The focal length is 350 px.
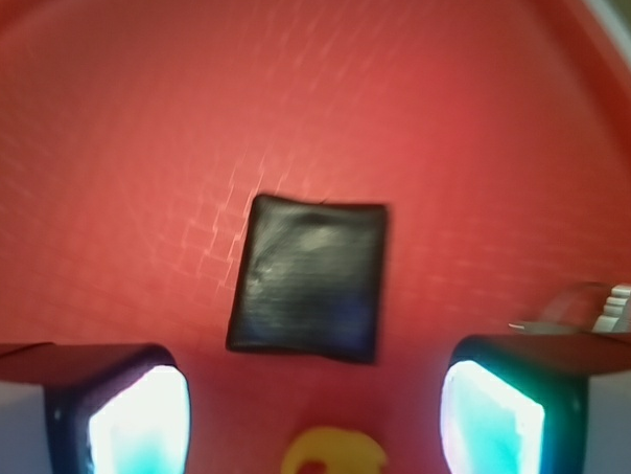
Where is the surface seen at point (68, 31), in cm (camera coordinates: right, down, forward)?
(-9.9, -8.3, 12.6)

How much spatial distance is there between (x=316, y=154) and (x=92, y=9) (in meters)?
0.110

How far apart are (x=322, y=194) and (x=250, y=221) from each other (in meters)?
0.028

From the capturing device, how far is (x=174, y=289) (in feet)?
0.388

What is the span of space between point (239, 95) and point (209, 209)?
45mm

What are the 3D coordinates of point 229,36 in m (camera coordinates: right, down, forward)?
(-0.033, -0.078, 0.131)

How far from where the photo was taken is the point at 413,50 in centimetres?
13.5

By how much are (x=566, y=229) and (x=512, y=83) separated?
62 millimetres

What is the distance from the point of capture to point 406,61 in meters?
0.134

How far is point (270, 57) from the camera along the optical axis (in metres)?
0.131

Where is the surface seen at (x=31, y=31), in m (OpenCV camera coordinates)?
(-0.116, -0.084, 0.125)

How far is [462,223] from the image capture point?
0.417 ft

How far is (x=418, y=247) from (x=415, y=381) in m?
0.047

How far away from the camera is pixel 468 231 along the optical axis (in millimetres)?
127

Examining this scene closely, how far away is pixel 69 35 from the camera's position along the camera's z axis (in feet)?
0.414

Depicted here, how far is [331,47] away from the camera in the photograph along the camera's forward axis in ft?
0.436

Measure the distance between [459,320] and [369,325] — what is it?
1.30 inches

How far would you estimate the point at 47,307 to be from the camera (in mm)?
114
